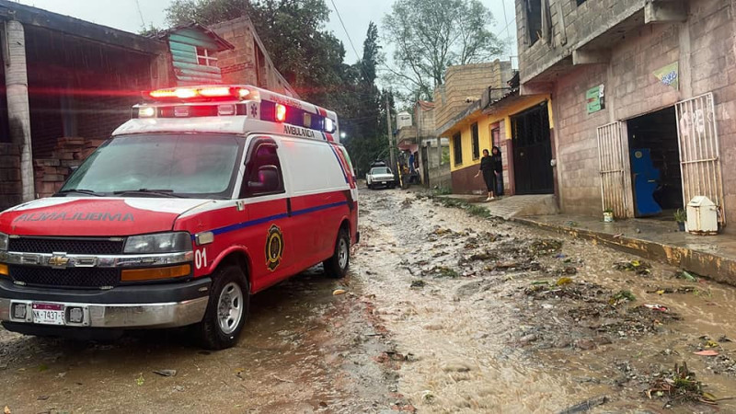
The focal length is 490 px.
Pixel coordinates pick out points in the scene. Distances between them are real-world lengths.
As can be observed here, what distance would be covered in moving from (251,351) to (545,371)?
233 cm

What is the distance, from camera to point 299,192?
17.8 ft

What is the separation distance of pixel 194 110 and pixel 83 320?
2260mm

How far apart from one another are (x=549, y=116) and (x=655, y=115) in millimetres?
3057

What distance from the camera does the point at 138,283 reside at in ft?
11.5

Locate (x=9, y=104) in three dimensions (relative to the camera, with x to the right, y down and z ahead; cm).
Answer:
(-631, -181, 861)

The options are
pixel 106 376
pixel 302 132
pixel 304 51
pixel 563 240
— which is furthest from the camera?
pixel 304 51

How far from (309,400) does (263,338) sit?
1.41 m

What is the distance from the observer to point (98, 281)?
11.5ft

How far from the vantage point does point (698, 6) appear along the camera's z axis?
724 centimetres

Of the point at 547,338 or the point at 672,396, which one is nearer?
the point at 672,396

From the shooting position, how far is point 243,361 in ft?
12.8

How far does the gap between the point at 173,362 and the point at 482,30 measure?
43.2m

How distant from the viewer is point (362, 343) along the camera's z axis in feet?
13.9

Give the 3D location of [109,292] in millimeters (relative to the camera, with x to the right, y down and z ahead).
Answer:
(-1822, 601, 3451)

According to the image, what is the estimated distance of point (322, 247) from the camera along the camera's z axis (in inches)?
240

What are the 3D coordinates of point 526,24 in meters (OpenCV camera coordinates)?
(4.15, -4.78, 12.79)

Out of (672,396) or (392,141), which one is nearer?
(672,396)

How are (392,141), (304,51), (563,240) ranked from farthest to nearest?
(392,141) → (304,51) → (563,240)

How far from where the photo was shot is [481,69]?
24.3m

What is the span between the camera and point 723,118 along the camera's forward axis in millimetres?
6910

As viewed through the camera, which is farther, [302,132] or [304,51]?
[304,51]

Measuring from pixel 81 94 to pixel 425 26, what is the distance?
34509mm
